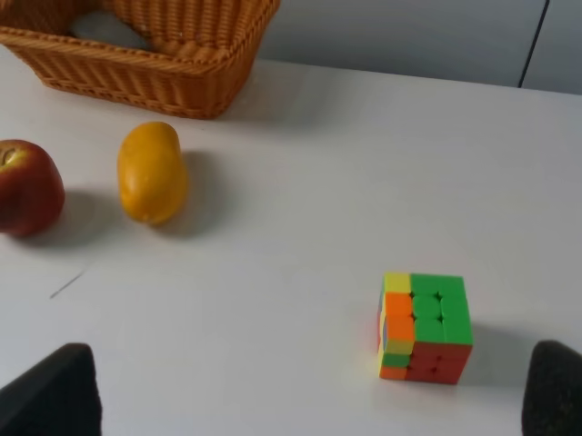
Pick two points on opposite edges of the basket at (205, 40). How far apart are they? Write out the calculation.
True span ≈ 22.7 cm
Opposite edges: (22, 59), (253, 59)
Apparent span = 253 − 22 = 231 px
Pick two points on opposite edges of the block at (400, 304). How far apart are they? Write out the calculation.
True span ≈ 1.6 cm
Opposite edges: (385, 304), (412, 304)
Apparent span = 412 − 385 = 27 px
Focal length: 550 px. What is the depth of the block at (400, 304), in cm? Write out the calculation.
Depth = focal length × true span ÷ apparent span = 550 × 1.6 ÷ 27 = 32.6 cm
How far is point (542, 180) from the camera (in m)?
0.509
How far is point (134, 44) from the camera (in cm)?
63.2
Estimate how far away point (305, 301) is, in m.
0.422
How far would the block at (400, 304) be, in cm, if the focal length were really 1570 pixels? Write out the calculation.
Depth = focal length × true span ÷ apparent span = 1570 × 1.6 ÷ 27 = 93.0 cm
